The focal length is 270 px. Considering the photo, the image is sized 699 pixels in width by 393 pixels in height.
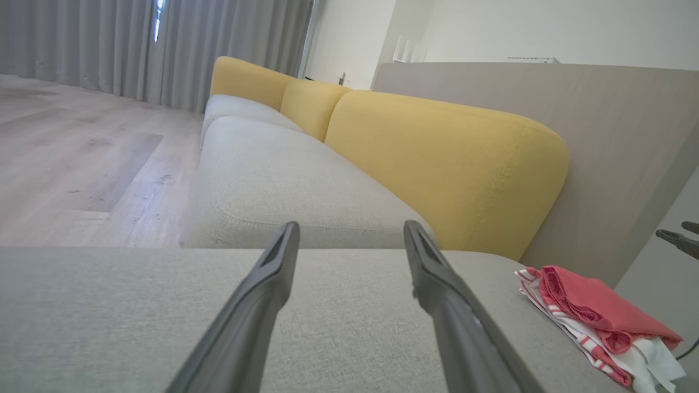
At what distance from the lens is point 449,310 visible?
0.069 meters

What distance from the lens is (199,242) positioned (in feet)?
1.510

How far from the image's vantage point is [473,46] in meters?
1.406

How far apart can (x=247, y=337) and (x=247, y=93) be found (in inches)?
106.80

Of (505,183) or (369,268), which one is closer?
(369,268)

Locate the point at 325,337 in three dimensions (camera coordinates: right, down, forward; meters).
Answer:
(-0.019, 0.103, 0.211)

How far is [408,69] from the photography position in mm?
1442

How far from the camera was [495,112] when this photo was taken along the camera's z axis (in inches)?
28.49

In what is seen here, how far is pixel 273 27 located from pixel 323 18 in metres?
0.633

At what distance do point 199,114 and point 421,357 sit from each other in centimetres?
340.0

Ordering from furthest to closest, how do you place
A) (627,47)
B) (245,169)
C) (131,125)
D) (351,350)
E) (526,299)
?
1. (131,125)
2. (627,47)
3. (245,169)
4. (526,299)
5. (351,350)

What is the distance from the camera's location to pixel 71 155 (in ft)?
3.852

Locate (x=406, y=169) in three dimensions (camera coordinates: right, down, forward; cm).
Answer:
(19.3, -13.0, 90.2)

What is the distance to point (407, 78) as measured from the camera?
1.446m

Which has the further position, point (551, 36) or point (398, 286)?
point (551, 36)

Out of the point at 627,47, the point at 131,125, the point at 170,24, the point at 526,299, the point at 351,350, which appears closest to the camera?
the point at 351,350

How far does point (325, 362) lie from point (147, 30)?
3614 millimetres

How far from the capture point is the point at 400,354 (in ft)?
0.705

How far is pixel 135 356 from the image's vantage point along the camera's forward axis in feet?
0.512

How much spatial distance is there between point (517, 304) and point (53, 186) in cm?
143.6

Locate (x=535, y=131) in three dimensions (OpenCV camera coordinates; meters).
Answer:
(0.454, -0.186, 0.634)

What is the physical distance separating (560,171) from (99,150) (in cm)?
195.2

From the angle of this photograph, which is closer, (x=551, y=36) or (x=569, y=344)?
(x=569, y=344)
